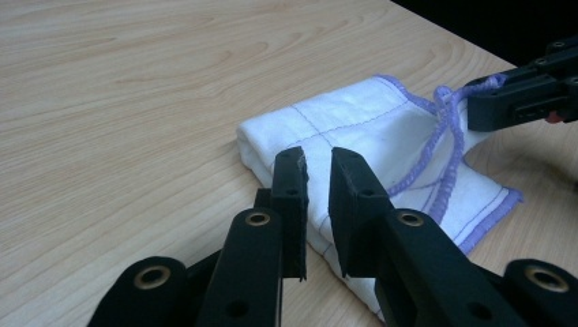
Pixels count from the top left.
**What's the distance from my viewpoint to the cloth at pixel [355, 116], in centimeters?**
19.6 cm.

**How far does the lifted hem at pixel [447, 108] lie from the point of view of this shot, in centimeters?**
Estimated at 15.7 cm.

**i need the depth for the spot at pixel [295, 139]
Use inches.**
6.6 in or so.

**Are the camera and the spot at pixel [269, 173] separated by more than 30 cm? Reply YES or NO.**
NO

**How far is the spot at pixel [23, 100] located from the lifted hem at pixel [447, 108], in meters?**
Straight line: 0.252 m.

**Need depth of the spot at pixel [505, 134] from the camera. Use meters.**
I'd estimate 0.264 m.

